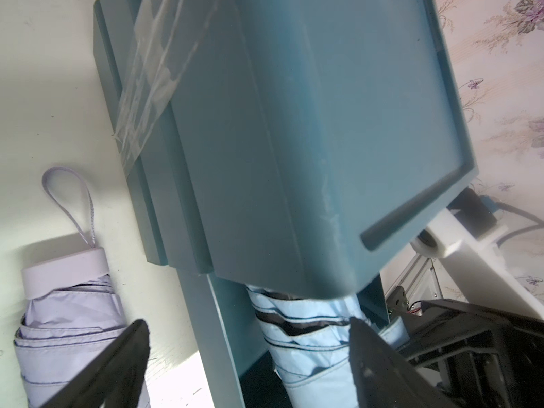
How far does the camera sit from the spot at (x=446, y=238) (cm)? about 17.3 cm
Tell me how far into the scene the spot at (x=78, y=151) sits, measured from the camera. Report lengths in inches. about 8.0 in
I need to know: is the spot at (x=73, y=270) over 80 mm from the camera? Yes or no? yes
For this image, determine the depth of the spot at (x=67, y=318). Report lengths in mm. about 162 mm
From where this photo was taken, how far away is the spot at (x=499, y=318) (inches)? about 6.6 in
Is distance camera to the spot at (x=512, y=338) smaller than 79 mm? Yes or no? no
